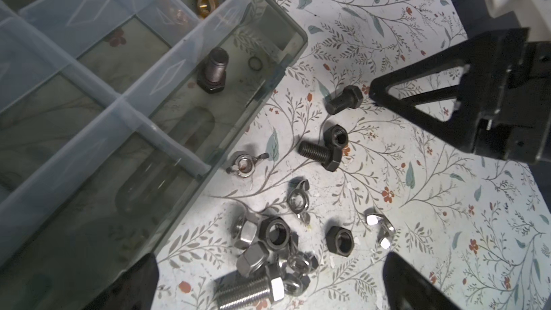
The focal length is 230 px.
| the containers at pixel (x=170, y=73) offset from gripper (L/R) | Left by 0.070 metres |
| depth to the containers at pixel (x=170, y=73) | 0.160 metres |
